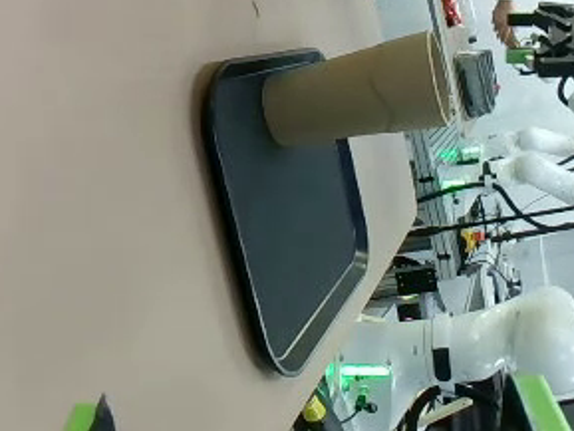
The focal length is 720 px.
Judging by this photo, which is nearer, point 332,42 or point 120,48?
point 120,48

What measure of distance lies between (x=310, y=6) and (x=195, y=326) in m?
0.528

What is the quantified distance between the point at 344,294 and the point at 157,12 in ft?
1.254

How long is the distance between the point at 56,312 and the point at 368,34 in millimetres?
947

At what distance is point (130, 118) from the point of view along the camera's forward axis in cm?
43.9

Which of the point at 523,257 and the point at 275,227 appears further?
the point at 523,257

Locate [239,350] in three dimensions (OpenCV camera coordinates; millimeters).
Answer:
(-36, 101, 530)

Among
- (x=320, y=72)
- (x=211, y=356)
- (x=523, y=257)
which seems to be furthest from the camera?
(x=523, y=257)

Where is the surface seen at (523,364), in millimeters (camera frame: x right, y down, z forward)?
(340, 221, 997)

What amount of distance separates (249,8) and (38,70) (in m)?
0.340

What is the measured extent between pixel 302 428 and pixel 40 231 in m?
0.700

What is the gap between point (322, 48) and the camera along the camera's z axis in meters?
0.893

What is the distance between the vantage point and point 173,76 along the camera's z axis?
0.498 meters

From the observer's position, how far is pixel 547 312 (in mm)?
1000

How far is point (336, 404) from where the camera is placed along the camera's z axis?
107.5 centimetres

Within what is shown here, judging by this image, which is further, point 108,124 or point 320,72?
point 320,72

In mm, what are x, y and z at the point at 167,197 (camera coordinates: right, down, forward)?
(-78, -11, 470)

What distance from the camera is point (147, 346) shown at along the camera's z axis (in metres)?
0.415

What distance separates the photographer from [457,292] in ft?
8.015

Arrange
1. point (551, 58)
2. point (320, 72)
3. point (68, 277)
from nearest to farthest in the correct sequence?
point (68, 277), point (320, 72), point (551, 58)

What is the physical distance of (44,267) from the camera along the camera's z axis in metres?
0.341

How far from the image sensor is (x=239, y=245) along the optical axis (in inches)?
20.95

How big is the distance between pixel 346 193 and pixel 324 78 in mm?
261
